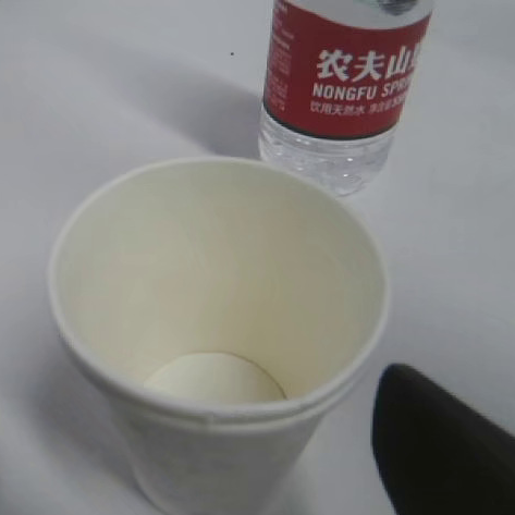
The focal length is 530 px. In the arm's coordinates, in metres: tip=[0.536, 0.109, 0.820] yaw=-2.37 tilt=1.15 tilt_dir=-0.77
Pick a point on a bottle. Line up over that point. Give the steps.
Bottle: at (342, 54)
Where the gripper would land: (197, 483)
Error right in the picture ≈ 0.060 m
Error up in the picture ≈ 0.134 m
Picture right, in the arm's axes = (cos(yaw), sin(yaw)) = (cos(-2.37), sin(-2.37)) = (-0.717, -0.697)
Picture up, in the arm's axes = (-sin(yaw), cos(yaw)) = (0.697, -0.717)
Move = error right · picture right + error up · picture up = 0.060 · (-0.717, -0.697) + 0.134 · (0.697, -0.717) = (0.050, -0.138) m
Goal = tip + move = (0.536, 0.109) + (0.050, -0.138) = (0.586, -0.029) m
Length of the move = √(0.050² + (-0.138)²) = 0.147 m
Lined up already (within 0.02 m)? 0.147 ≥ 0.02, so no
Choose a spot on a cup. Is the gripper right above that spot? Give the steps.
Cup: at (220, 289)
Where the gripper would land: (197, 483)
Error right in the picture ≈ 0.009 m
Error up in the picture ≈ 0.044 m
Picture right, in the arm's axes = (cos(yaw), sin(yaw)) = (cos(-2.37), sin(-2.37)) = (-0.717, -0.697)
Picture up, in the arm's axes = (-sin(yaw), cos(yaw)) = (0.697, -0.717)
Move = error right · picture right + error up · picture up = 0.009 · (-0.717, -0.697) + 0.044 · (0.697, -0.717) = (0.024, -0.038) m
Goal = tip + move = (0.536, 0.109) + (0.024, -0.038) = (0.560, 0.071) m
Length of the move = √(0.024² + (-0.038)²) = 0.045 m
Lined up (within 0.02 m)? 0.045 ≥ 0.02, so no
